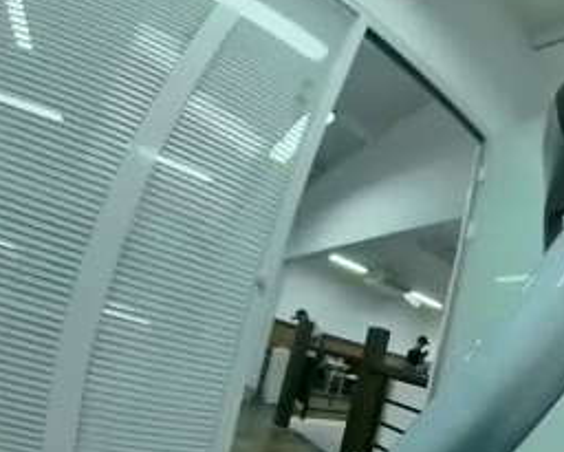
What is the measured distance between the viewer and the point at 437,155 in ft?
9.716

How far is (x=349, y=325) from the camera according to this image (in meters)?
5.267

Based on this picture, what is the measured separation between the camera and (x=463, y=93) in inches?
68.18

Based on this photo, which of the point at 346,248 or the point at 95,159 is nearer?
the point at 95,159

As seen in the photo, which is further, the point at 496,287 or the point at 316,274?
the point at 316,274

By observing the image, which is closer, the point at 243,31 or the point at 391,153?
the point at 243,31

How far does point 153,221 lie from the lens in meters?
1.040

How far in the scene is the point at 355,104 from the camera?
3832 millimetres

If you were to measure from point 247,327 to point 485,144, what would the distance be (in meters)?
1.713

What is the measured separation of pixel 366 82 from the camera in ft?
11.462

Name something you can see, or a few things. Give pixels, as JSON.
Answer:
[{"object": "pale pole", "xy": [540, 331]}]

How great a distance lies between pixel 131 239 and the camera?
3.300 ft

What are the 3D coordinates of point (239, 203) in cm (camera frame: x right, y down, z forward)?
(-14.2, -7.4, 115.5)

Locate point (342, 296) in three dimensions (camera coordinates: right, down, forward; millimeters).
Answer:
(985, 1153, 5401)

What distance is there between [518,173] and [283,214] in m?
1.240

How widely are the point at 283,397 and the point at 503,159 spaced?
348.2cm

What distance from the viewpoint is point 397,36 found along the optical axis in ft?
5.168

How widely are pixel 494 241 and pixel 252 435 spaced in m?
3.045
